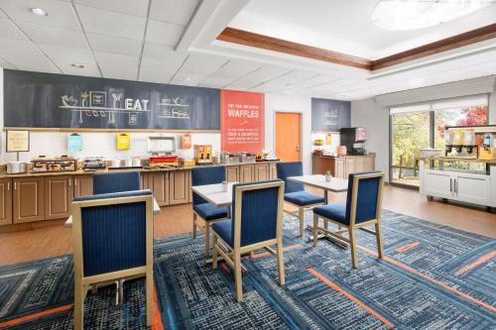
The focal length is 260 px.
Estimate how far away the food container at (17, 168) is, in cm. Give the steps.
Opposite edges: (6, 168), (26, 167)
Actual size ~ 30.4 cm
Apparent size = sqrt((26 - 6)**2 + (168 - 167)**2) = 20 px
Distance from the camera = focal length * actual size / apparent size = 260 * 30.4 / 20 = 395.2 cm
